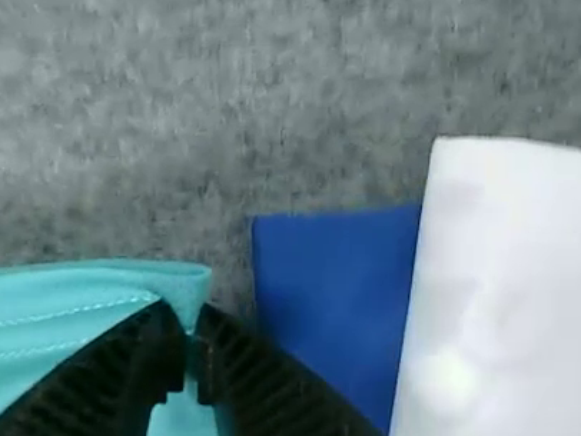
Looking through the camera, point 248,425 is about 10.1 centimeters away.
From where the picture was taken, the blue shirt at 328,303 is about 16.5 centimeters away.
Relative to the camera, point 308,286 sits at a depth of 16.5 centimeters.
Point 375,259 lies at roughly 16.4 centimeters from the camera.
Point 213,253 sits 17.3 centimeters from the camera.
